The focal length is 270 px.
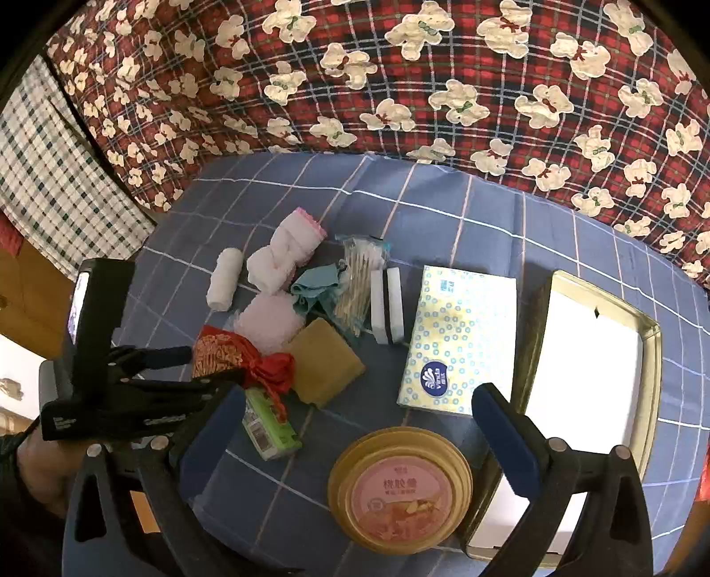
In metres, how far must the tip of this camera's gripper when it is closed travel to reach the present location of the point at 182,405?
0.11

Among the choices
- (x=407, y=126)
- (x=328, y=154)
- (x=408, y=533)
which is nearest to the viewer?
(x=408, y=533)

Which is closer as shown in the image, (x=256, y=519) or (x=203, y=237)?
(x=256, y=519)

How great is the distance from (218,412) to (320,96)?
1.301 feet

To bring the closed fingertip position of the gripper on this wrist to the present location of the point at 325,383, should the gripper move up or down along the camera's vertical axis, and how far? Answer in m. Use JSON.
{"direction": "down", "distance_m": 0.031}

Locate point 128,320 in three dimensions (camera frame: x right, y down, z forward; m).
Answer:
(-0.390, 0.025, 0.341)

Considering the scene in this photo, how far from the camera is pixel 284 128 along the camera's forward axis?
0.38 meters

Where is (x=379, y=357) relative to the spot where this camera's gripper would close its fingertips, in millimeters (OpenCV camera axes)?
(20, 16, 141)

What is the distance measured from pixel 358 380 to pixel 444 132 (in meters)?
0.34

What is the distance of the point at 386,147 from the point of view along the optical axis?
372mm

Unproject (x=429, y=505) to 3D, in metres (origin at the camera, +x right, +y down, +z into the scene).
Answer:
(0.054, 0.151, 0.160)

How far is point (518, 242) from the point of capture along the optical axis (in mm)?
304

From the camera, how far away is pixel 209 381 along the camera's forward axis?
0.17m

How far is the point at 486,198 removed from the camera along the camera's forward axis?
0.34 metres

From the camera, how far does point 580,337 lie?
0.766 feet

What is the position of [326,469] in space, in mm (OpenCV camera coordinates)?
(-31, 160, 229)

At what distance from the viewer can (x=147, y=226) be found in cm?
76.0

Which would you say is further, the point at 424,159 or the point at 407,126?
the point at 424,159

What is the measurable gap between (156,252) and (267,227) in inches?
9.60

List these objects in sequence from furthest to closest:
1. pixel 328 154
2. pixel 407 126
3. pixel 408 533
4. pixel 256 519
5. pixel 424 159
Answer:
pixel 328 154, pixel 424 159, pixel 407 126, pixel 256 519, pixel 408 533

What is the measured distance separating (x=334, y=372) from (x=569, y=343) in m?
0.26

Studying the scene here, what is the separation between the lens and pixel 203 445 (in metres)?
0.07

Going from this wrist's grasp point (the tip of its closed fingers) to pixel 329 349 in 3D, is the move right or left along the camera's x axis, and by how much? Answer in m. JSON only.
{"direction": "left", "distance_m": 0.027}

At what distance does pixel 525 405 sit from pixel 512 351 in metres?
0.05

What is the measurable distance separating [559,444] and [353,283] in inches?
9.32

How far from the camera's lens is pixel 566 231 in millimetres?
302

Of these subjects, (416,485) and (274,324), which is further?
(274,324)
